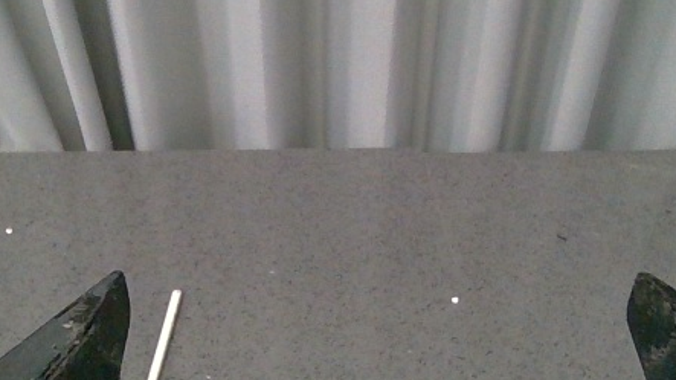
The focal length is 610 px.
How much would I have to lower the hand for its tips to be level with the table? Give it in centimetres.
28.4cm
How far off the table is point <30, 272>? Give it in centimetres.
0.0cm
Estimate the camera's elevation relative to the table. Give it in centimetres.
35.4cm
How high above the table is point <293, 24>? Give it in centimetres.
13.6cm
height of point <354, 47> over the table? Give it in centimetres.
11.2cm
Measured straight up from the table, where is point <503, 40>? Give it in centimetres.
12.6cm
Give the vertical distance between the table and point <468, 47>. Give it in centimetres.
11.2cm
